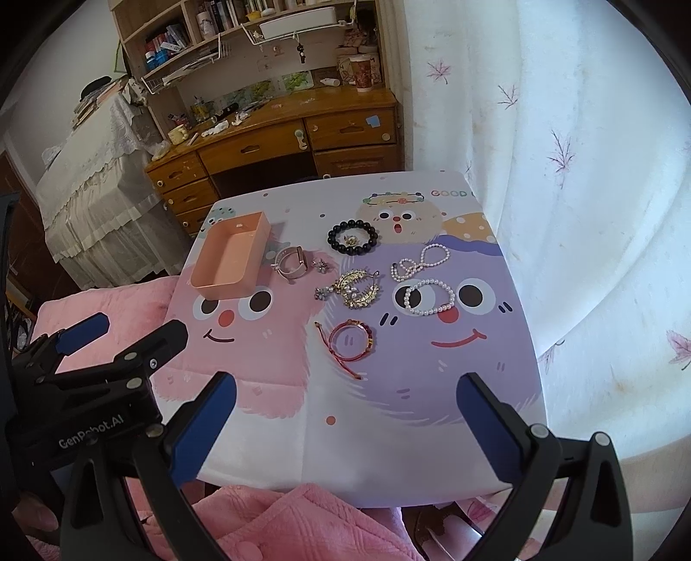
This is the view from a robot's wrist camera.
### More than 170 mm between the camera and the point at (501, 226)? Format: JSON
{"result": true}

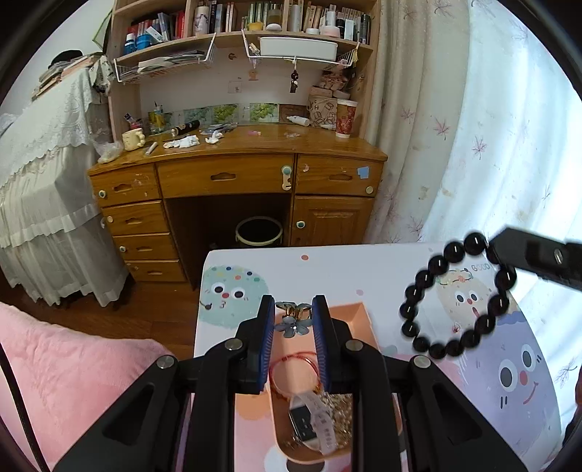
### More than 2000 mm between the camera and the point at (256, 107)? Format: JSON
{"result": false}

